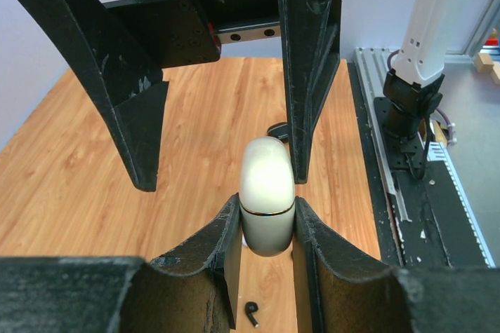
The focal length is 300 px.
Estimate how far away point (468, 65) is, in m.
0.758
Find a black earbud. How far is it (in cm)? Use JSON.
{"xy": [250, 305], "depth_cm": 40.4}
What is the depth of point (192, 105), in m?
0.669
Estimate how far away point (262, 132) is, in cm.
61.5
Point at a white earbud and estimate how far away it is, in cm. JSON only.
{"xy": [267, 189], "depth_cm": 11.4}
